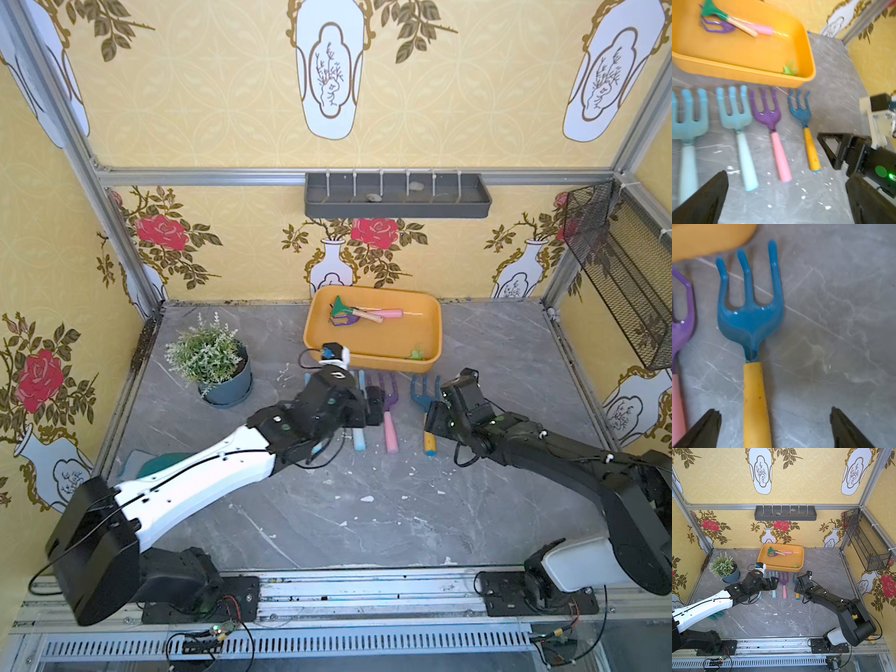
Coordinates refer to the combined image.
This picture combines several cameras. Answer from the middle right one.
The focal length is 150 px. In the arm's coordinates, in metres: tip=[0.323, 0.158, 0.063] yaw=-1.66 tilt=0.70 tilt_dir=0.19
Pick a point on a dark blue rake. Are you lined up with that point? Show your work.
Dark blue rake: at (751, 319)
Where the gripper would land if lowered straight down: (785, 397)
Offset right in the picture ~ -0.034 m
Offset up in the picture ~ 0.072 m
Picture right, in the arm's axes = (cos(yaw), sin(yaw)) = (cos(-1.66), sin(-1.66)) = (-0.089, -0.996)
Picture up, in the arm's axes = (-sin(yaw), cos(yaw)) = (0.996, -0.089)
Move = offset right * picture right + offset up * picture up = -0.034 * (-0.089, -0.996) + 0.072 * (0.996, -0.089) = (0.075, 0.027) m
Goal = tip + move = (0.323, 0.158) + (0.075, 0.027) = (0.398, 0.185) m
Distance to move = sqrt(0.075**2 + 0.027**2) = 0.080 m
Lined up (within 0.02 m)? 0.080 >= 0.02, so no
